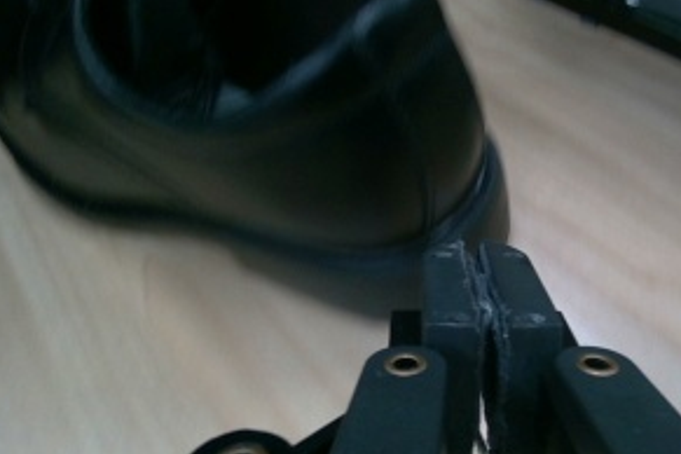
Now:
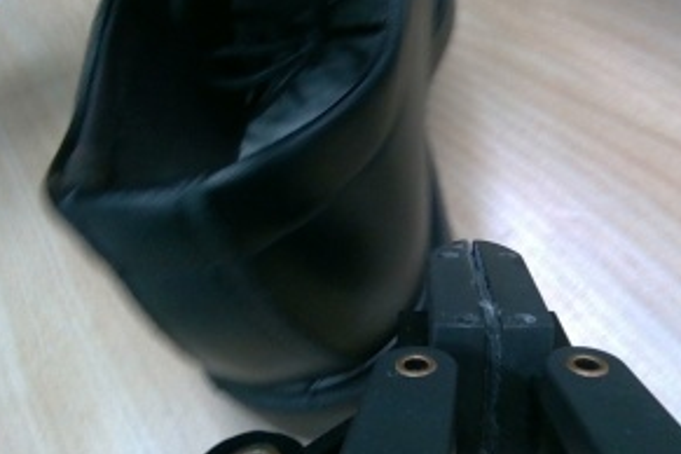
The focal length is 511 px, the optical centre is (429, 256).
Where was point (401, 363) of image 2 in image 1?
on the gripper
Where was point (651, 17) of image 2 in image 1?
[555, 104]
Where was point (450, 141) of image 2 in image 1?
hidden
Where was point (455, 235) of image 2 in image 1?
hidden
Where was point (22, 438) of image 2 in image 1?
out of view
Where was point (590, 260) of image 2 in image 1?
hidden
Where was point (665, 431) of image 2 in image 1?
on the gripper
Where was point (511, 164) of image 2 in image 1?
hidden
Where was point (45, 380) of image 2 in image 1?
out of view
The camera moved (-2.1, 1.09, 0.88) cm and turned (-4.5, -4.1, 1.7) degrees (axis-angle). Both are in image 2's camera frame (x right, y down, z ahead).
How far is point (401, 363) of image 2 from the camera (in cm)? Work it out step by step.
Same point in image 1: it moves with the camera, so can't triangulate
Depth by eye ≈ 7.3 cm
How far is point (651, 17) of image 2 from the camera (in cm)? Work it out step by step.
Same point in image 1: (555, 104)
Lens distortion: small
Without the rotation = (555, 104) rotated by (4.5, 4.1, -1.7) degrees = (593, 51)
Shift in x = 593 − 651 = -58 px
Pixels from centre = 593 − 429 = 164 px
Depth = (focal length × move right − pixels from centre × move ahead) / shift = (511 × (-2.1) − 164 × 0.88) / (-58) = (-1073.1 − 144.32) / (-58) = -1217.42 / (-58) = 21.0 cm
